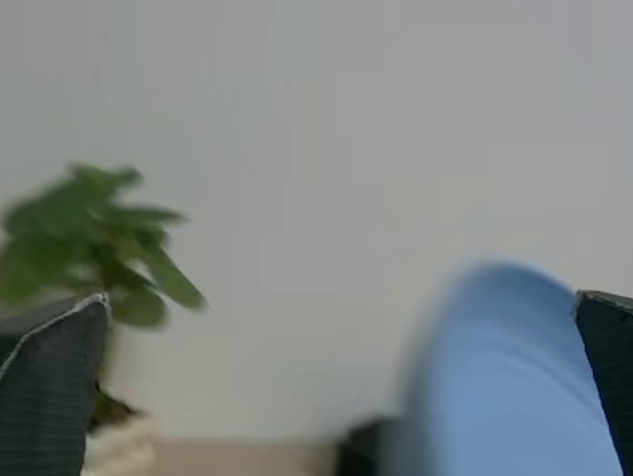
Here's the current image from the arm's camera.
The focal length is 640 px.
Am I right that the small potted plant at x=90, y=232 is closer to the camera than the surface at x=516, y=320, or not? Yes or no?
No
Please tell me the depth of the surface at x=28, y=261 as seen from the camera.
About 43 cm
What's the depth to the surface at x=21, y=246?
About 44 cm
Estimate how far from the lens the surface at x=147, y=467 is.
About 58 cm
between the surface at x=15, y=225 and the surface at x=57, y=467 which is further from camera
The surface at x=15, y=225
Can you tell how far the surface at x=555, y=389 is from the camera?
About 21 cm
